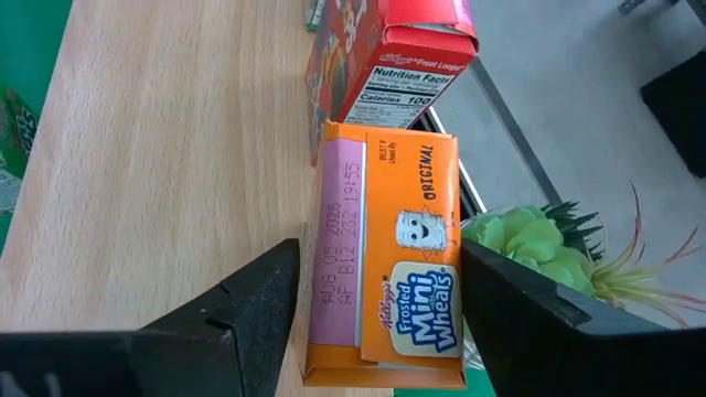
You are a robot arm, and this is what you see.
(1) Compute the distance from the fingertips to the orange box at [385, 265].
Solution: 1.5 centimetres
